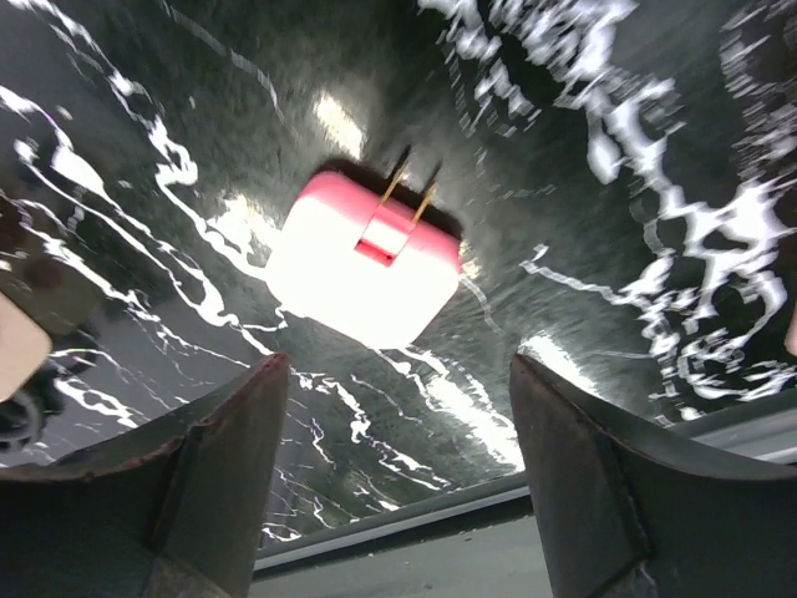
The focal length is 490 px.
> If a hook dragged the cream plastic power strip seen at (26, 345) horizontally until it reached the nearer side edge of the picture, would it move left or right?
Left.
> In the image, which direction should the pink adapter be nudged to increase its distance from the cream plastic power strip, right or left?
Right.
